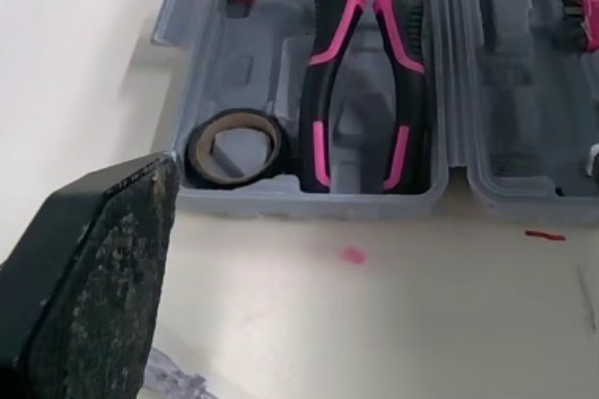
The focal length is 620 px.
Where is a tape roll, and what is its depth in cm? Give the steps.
Location: (200, 148)
Edge pixels: (186, 149), (286, 149)
Apparent size = 286 - 186 = 100 px
True size ~ 4.3 cm
Depth = focal length * true size / apparent size = 620 * 4.3 / 100 = 26.7 cm
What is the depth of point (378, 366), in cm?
21.8
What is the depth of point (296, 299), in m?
0.234
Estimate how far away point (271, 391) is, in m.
0.214
